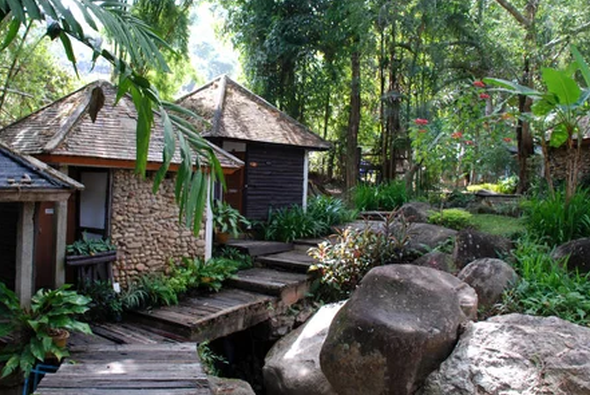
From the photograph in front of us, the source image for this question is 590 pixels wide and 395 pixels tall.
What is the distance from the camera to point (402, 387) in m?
6.56

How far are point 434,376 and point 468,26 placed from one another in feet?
38.6

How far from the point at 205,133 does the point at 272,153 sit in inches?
76.1

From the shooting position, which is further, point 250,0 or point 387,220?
point 250,0

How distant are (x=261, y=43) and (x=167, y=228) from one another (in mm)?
9906

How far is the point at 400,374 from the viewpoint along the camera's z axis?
6.54 metres

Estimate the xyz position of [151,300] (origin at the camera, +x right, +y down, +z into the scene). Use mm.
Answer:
(-2372, 1700, 8649)

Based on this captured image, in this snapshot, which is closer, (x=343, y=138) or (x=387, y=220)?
(x=387, y=220)

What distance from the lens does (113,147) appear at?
842cm

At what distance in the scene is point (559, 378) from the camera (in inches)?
236

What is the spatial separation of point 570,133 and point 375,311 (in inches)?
186

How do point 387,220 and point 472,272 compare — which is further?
point 387,220

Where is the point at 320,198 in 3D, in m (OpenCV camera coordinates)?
(0.67, 0.03, 14.29)

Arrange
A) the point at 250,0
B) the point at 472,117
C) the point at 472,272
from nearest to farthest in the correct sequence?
1. the point at 472,272
2. the point at 472,117
3. the point at 250,0

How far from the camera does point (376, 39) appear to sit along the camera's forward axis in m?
16.1

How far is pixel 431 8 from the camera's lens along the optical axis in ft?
45.1

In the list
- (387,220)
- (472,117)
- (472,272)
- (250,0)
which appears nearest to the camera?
(472,272)

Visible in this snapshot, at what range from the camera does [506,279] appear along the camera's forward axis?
810 centimetres

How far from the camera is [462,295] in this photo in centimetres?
748

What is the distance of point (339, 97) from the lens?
65.9 ft

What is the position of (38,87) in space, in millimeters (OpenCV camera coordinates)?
(-7668, -3269, 15085)

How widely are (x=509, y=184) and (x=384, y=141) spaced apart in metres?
6.68

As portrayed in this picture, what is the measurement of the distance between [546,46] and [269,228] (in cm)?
869
